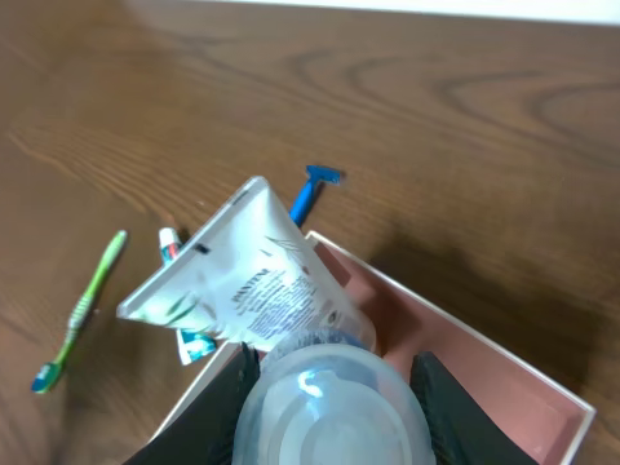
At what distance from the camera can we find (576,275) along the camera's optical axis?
29.1cm

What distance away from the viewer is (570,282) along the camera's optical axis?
0.291m

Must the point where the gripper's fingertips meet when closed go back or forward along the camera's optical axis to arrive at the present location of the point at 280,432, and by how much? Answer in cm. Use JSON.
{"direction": "back", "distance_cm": 2.2}

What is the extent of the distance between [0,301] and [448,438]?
63.5 cm

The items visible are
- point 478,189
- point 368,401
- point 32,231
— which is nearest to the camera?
point 368,401

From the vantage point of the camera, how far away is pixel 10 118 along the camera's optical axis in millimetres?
768

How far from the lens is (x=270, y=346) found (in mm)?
220

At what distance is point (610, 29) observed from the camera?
364 millimetres

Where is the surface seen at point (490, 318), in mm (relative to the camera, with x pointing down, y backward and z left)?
(64, -303, -134)

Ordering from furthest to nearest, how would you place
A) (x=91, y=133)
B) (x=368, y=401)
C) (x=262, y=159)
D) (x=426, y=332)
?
(x=91, y=133)
(x=262, y=159)
(x=426, y=332)
(x=368, y=401)

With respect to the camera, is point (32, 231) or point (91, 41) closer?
point (32, 231)

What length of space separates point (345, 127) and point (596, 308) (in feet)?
0.926

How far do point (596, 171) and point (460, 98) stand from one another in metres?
0.141

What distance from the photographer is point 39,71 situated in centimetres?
80.9

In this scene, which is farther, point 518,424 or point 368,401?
point 518,424

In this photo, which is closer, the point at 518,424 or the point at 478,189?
the point at 518,424

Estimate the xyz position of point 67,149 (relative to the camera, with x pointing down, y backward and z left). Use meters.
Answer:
(-0.124, -0.645, 0.360)

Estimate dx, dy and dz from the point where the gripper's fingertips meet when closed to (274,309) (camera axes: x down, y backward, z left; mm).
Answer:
(3, -113, 23)

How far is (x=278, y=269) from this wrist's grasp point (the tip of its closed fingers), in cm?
10.4

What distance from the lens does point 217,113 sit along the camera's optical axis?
0.540 metres

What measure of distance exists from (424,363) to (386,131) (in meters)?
0.363

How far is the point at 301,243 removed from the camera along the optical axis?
0.655ft

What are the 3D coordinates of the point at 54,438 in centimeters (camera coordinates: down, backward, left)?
(19.9, -41.8, 24.5)

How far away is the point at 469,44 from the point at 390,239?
230 mm

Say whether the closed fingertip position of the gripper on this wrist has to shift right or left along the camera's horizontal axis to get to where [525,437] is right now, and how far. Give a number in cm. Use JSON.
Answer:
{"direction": "right", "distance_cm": 13.4}

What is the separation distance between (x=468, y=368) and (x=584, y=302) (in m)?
0.094

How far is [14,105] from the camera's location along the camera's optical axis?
0.785m
